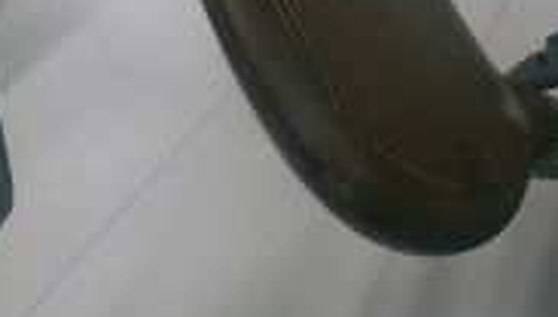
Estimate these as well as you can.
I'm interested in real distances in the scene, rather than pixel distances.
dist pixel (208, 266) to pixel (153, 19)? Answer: 11.3 cm
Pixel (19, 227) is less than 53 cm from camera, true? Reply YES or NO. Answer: YES
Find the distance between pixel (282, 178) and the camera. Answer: 27.8 cm
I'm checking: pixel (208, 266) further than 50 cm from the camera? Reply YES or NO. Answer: NO
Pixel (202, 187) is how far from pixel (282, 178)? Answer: 3.7 cm
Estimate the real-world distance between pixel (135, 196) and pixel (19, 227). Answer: 4.2 cm
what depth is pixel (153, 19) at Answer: 28.7 cm
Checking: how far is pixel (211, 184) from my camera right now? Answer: 26.1 cm
